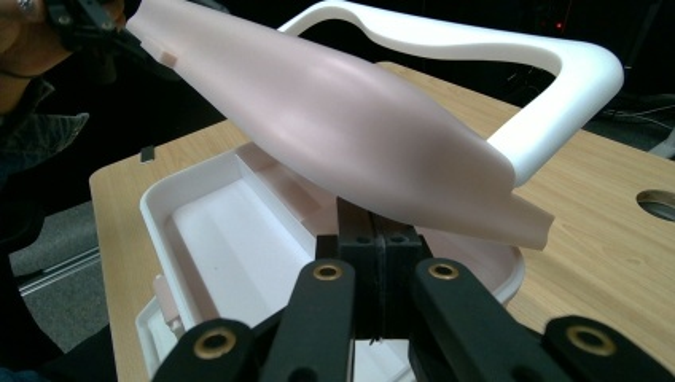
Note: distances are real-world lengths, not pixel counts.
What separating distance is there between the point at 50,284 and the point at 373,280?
161.7cm

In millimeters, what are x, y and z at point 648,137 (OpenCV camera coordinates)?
(1318, -229, 1446)

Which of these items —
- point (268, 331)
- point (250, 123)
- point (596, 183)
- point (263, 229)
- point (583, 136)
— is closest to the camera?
point (268, 331)

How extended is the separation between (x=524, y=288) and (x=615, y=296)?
0.227 feet

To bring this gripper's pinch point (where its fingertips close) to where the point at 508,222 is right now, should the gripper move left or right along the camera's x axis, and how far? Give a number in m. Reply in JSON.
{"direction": "right", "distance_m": 0.045}

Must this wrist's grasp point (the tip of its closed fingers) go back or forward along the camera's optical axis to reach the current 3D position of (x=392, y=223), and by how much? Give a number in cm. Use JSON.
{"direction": "back", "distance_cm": 2.3}

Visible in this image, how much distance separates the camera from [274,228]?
24.5 centimetres

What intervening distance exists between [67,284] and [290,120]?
1.558 metres

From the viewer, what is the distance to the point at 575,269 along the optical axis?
30.9 cm

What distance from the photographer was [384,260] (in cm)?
8.0

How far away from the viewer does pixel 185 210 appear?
10.34 inches

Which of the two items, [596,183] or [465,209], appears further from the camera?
[596,183]

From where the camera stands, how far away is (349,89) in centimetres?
7.5

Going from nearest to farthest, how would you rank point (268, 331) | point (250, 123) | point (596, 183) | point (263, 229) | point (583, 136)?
point (268, 331) < point (250, 123) < point (263, 229) < point (596, 183) < point (583, 136)

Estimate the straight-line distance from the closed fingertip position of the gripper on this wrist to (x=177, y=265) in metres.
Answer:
0.152

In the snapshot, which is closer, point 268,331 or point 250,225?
point 268,331

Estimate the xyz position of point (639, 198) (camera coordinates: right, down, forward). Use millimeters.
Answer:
(325, 7, 368)

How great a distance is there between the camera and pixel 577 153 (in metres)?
0.432

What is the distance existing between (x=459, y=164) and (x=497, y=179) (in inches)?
0.65

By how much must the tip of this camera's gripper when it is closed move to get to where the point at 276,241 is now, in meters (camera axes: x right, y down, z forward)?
(-0.050, 0.025, 0.123)

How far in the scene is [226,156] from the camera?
10.85 inches

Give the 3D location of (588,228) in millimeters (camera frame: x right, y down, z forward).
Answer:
(251, 36, 342)

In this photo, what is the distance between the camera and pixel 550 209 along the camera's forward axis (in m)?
0.367

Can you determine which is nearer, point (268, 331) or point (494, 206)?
point (268, 331)

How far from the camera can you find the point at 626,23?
1591 mm

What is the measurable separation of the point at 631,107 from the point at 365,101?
2126mm

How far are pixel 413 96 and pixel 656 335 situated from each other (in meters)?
0.317
